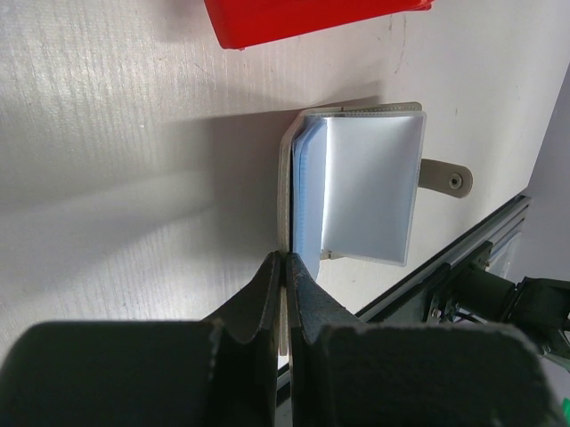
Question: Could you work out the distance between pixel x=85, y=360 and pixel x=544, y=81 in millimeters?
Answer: approximately 626mm

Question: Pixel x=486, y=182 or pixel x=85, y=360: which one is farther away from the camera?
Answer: pixel x=486, y=182

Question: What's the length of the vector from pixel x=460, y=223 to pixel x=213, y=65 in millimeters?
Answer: approximately 396mm

